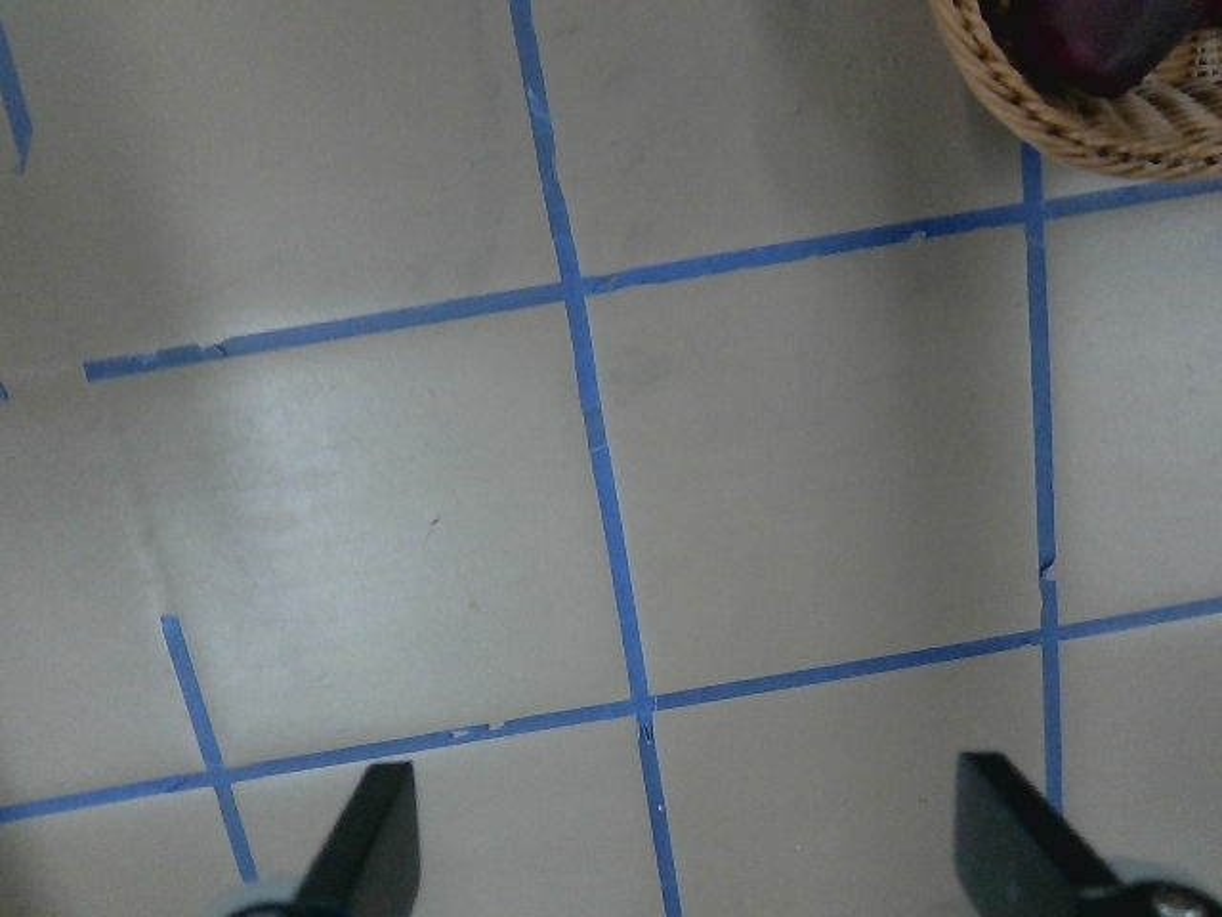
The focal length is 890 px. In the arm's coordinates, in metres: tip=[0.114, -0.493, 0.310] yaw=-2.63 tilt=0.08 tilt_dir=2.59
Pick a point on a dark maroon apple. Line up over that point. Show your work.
Dark maroon apple: pixel (1093, 46)
Spot straight below the gripper: (613, 459)
Gap right in the picture ≈ 0.205 m
Gap up in the picture ≈ 0.185 m
Picture right, in the arm's axes = (cos(yaw), sin(yaw)) = (cos(-2.63), sin(-2.63)) = (-0.872, -0.490)
Picture up, in the arm's axes = (-sin(yaw), cos(yaw)) = (0.490, -0.872)
Move = gap right * picture right + gap up * picture up = 0.205 * (-0.872, -0.490) + 0.185 * (0.490, -0.872) = (-0.088, -0.262) m
Goal = tip + move = (0.114, -0.493) + (-0.088, -0.262) = (0.026, -0.755) m
Length of the move = sqrt((-0.088)^2 + (-0.262)^2) = 0.276 m
Lined up before the move (within 0.02 m)? 0.276 >= 0.02, so no
